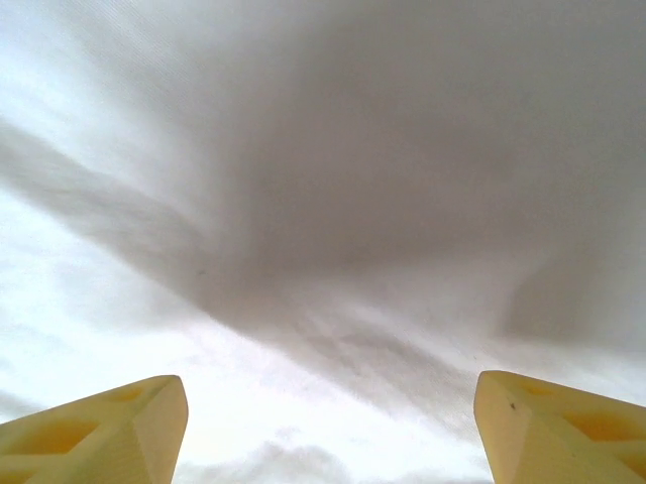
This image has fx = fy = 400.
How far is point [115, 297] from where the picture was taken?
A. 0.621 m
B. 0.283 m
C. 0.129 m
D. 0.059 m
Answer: C
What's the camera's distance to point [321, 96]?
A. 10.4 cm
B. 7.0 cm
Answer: A
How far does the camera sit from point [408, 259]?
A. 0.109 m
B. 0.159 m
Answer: A
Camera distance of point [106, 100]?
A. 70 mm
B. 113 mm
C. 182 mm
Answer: B
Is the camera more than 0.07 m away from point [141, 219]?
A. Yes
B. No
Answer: A
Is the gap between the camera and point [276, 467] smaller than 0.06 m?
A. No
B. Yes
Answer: A
